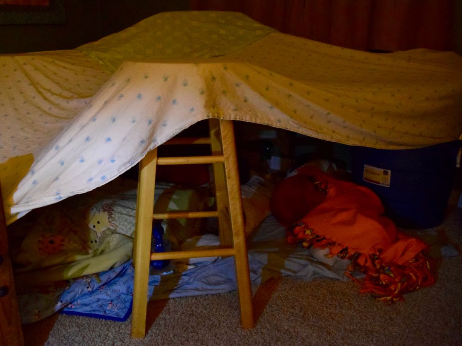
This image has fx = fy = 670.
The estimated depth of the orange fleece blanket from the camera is 7.5 ft.
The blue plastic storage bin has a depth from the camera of 8.3 ft.
